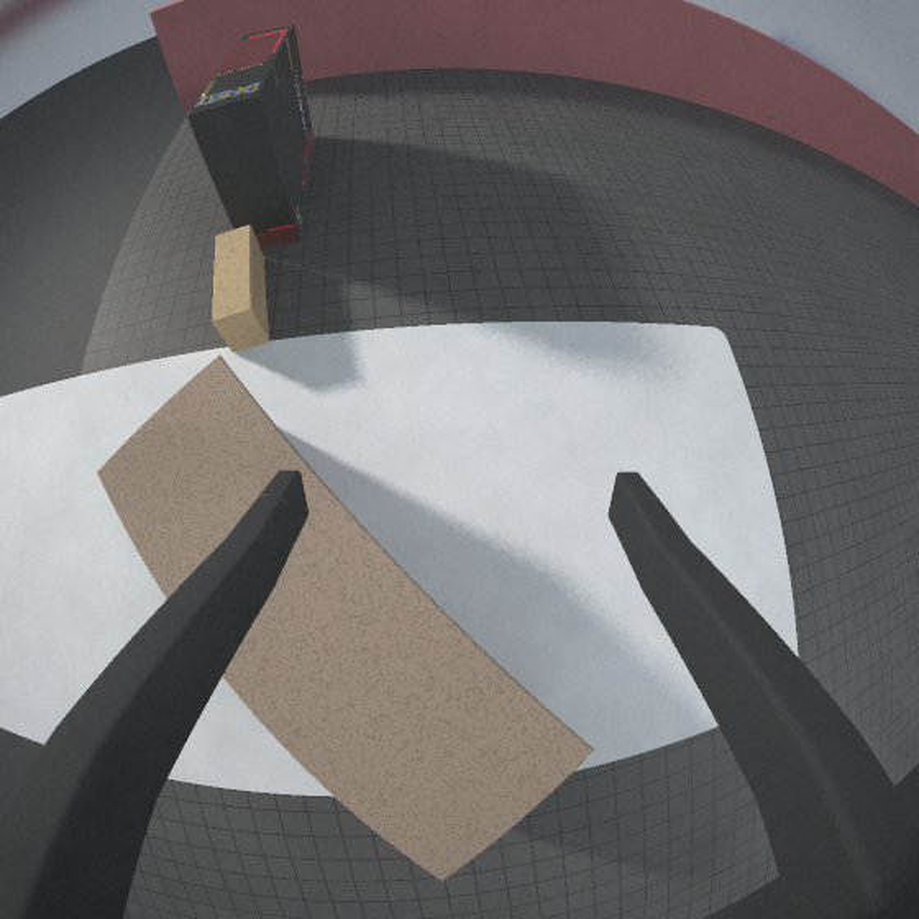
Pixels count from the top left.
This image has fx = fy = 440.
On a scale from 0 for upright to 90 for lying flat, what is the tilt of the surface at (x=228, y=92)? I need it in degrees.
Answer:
90
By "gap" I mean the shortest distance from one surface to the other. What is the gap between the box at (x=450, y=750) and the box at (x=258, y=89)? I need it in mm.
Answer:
131
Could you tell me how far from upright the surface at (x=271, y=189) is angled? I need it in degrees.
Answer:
0
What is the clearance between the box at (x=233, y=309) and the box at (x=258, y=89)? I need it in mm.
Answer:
10
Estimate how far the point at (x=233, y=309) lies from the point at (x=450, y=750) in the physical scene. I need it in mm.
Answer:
214
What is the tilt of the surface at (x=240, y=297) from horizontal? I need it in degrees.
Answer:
0
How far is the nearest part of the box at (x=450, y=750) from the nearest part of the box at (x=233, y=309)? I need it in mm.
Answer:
52
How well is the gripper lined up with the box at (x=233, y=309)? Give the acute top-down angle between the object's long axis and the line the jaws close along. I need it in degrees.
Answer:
74
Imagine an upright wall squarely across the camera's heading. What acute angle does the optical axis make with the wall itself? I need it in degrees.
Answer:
18
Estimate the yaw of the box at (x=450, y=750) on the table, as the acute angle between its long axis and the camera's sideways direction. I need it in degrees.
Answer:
45
